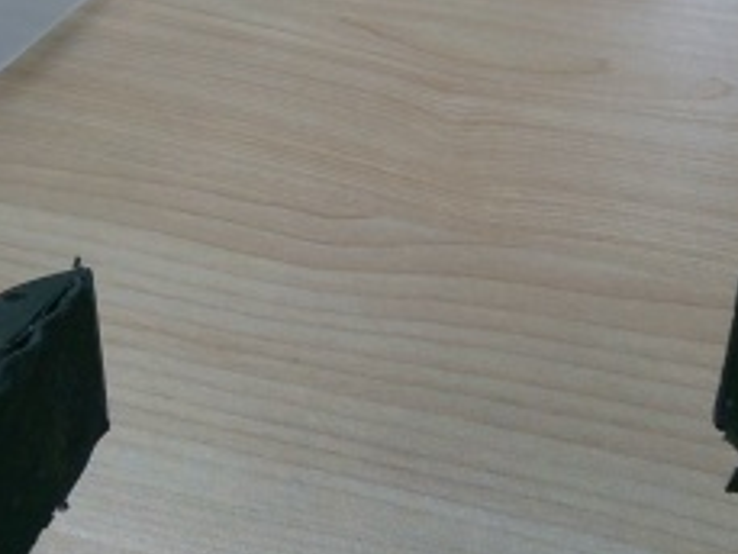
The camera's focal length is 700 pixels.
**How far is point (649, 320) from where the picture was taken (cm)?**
18.1 centimetres

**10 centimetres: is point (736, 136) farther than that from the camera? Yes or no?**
yes

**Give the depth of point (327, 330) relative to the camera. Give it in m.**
0.174 metres

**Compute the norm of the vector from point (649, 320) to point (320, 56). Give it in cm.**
14.0 centimetres

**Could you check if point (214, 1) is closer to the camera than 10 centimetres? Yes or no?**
no

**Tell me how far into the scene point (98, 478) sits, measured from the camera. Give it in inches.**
5.8 inches

